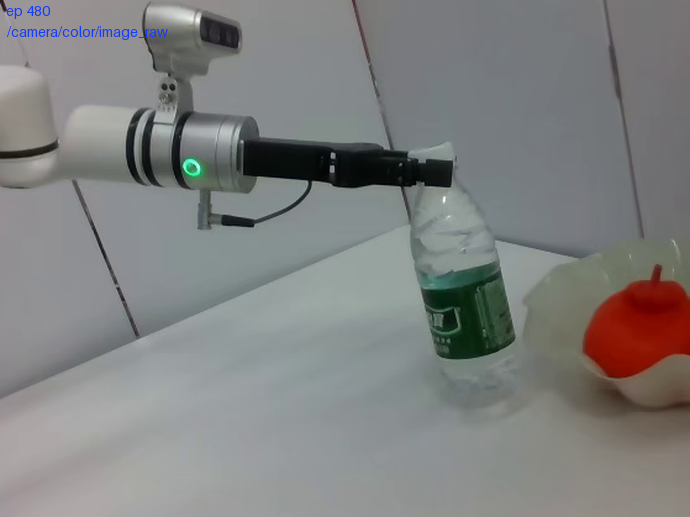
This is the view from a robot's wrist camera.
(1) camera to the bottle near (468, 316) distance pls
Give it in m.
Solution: 0.507 m from the camera.
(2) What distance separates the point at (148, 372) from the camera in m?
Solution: Roughly 0.813 m from the viewpoint.
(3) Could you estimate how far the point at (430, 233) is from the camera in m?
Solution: Maybe 0.508 m.
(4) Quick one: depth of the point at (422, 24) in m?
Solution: Maybe 0.859 m.
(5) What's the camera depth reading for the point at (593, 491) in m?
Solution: The depth is 0.446 m.
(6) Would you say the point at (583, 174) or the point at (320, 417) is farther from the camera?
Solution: That's the point at (583, 174).
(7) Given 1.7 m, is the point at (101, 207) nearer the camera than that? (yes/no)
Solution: Yes.
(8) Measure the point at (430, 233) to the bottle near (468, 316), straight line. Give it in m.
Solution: Roughly 0.062 m in a straight line.
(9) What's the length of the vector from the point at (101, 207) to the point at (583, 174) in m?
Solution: roughly 0.546 m
